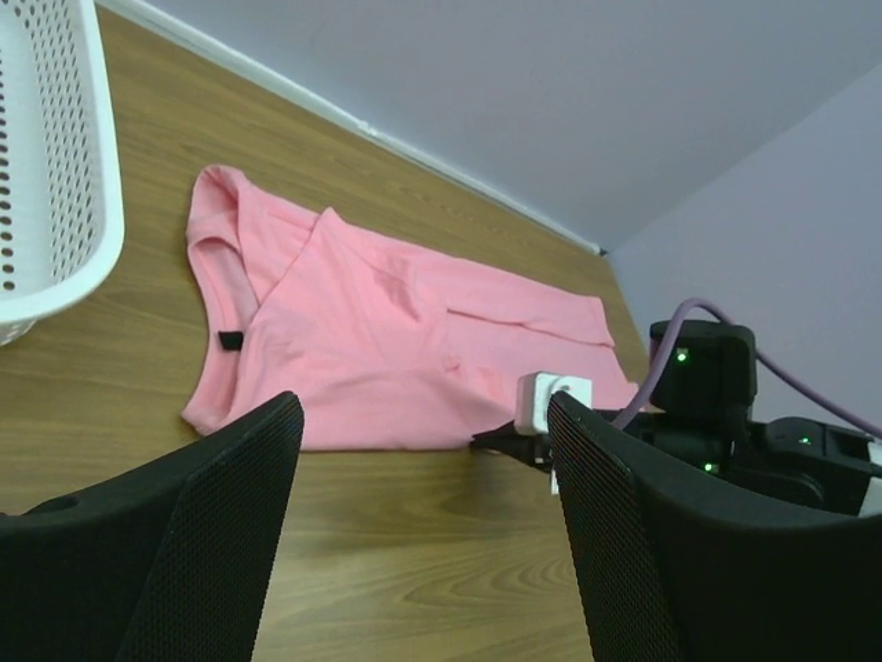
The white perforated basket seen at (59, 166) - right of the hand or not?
Nope
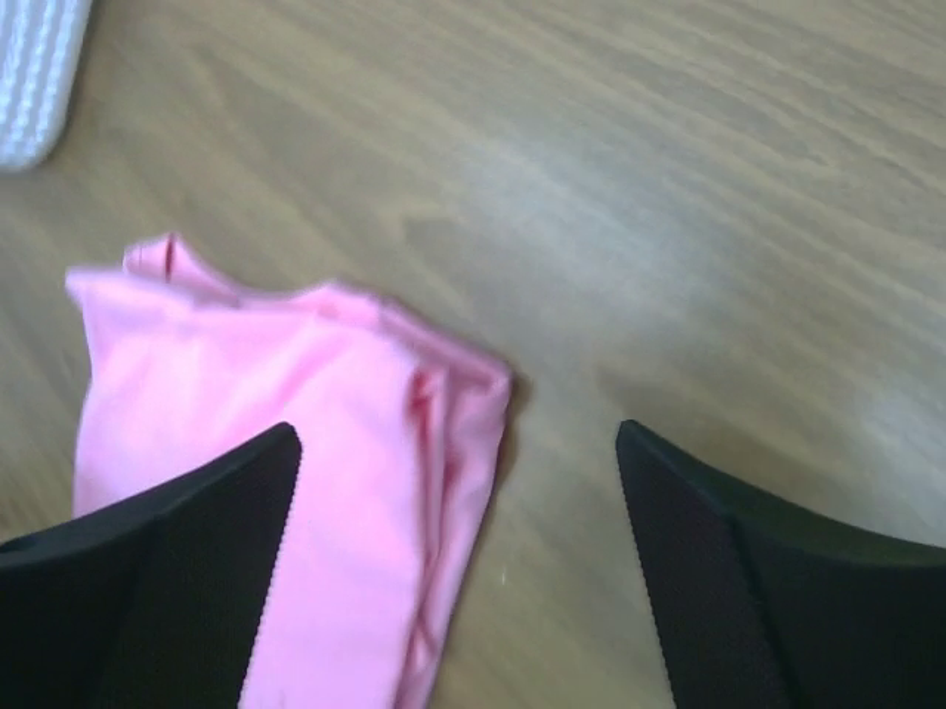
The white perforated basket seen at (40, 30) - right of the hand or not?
Nope
